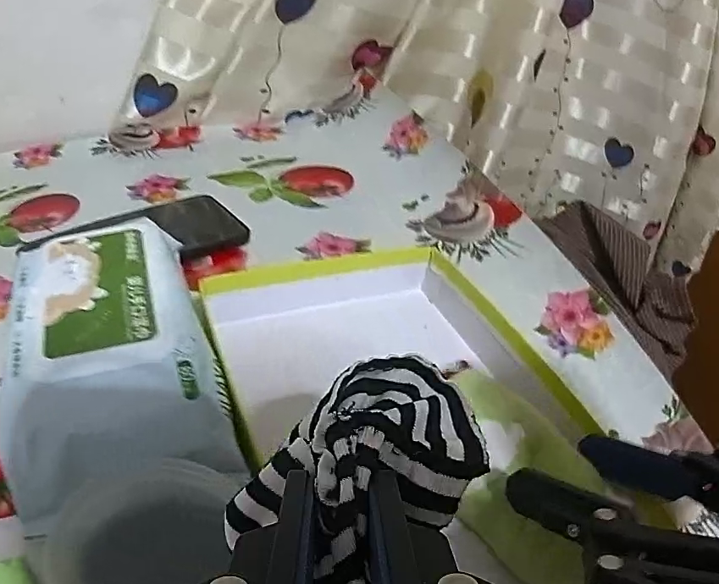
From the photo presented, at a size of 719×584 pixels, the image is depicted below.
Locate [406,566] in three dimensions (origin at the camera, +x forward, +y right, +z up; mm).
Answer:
(81, 9, -47)

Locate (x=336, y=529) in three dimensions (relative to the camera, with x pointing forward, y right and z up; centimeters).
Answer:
(11.1, -0.5, -5.4)

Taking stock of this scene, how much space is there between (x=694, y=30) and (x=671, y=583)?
2.377 feet

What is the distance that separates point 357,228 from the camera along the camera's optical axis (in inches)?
16.26

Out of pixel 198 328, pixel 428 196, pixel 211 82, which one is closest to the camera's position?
pixel 198 328

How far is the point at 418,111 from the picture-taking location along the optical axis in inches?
24.29

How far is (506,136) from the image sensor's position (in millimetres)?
594

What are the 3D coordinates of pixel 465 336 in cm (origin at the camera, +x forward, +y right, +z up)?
(31.4, 6.5, -2.6)

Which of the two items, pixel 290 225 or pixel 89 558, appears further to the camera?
pixel 290 225

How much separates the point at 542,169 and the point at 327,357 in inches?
23.87

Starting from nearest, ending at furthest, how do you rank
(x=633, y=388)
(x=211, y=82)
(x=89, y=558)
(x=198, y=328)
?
(x=89, y=558), (x=198, y=328), (x=633, y=388), (x=211, y=82)

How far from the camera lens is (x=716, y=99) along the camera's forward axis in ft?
2.075

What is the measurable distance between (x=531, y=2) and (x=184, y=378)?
1.778 ft

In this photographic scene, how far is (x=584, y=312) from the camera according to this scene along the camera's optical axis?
33.0cm

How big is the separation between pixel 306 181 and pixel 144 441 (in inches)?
13.42

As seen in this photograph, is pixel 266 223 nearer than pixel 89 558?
No

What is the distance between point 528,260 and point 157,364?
27.8 cm

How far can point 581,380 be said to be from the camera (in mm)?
302

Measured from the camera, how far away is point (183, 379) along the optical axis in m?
0.184

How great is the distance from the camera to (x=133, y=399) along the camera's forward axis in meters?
0.174

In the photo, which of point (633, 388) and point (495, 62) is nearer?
point (633, 388)

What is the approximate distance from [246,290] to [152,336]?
9.9cm

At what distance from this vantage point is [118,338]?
18.7 cm
